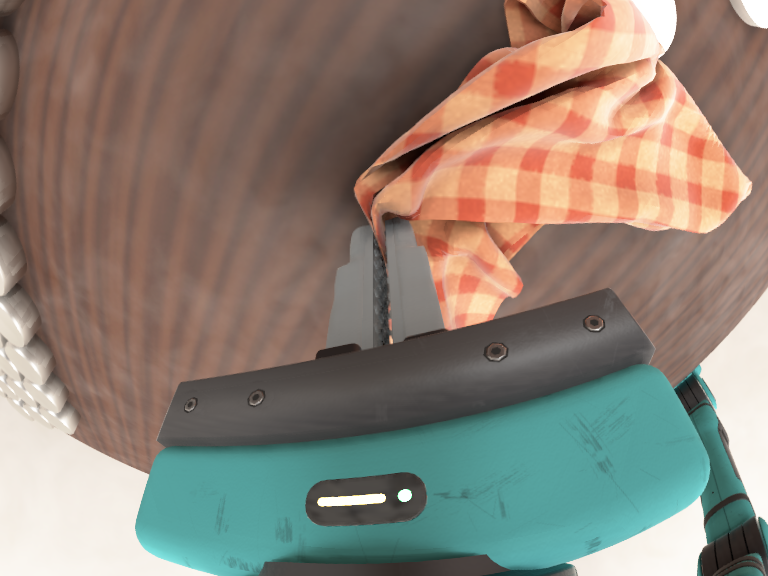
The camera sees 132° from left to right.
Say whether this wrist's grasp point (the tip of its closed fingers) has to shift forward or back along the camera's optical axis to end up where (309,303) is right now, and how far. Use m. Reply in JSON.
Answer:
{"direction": "forward", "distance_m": 0.047}

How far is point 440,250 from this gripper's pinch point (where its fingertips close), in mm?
30

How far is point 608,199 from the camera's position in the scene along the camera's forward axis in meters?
0.131

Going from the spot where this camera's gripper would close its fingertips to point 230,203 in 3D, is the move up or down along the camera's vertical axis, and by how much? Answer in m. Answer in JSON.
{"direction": "up", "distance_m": 0.022}

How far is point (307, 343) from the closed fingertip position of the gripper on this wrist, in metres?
0.104

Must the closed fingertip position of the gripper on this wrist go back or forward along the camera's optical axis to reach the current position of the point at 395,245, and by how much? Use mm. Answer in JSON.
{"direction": "back", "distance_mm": 27}

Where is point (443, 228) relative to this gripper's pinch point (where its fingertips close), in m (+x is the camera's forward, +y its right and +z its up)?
(0.011, 0.029, 0.008)

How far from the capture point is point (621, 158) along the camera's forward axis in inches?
5.00

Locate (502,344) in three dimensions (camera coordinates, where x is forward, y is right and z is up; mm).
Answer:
(59, 22, -11)

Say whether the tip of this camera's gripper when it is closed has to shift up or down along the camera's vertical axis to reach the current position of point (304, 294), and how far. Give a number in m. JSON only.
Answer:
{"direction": "down", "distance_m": 0.026}

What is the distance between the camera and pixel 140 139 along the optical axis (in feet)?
0.422

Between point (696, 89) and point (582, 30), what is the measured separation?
0.462ft

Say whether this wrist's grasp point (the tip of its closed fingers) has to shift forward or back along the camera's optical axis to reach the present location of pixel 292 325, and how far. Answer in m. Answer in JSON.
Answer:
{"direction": "forward", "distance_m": 0.057}

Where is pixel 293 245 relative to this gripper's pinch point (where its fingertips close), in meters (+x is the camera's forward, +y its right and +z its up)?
(0.022, -0.049, 0.001)

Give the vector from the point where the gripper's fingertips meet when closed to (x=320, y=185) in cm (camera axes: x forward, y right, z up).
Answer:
(0.2, -3.1, 2.8)

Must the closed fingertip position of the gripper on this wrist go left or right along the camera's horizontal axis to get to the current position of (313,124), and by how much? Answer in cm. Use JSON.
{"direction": "left", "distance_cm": 3.2}

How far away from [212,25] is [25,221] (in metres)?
0.211

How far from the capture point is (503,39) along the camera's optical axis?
0.111 meters

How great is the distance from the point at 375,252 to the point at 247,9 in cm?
12.2

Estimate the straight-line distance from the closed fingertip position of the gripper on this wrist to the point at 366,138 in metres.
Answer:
0.048
